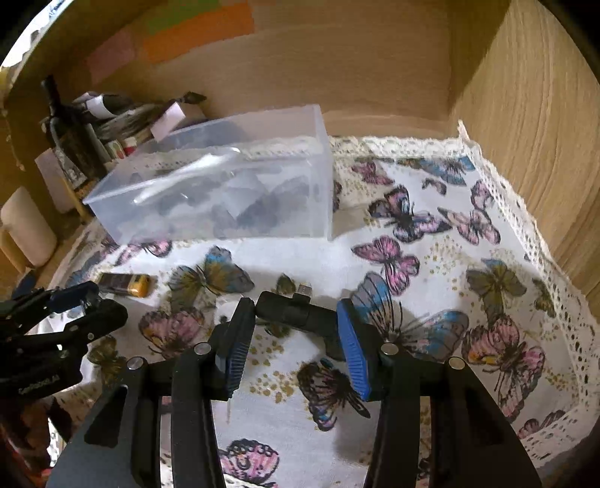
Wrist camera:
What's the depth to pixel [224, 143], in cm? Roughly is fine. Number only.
30

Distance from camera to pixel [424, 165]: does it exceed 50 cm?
no

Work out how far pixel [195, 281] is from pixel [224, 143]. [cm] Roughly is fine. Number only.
22

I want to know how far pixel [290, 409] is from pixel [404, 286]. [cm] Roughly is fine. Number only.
11

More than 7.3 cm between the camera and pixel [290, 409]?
yes

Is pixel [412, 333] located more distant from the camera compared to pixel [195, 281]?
no

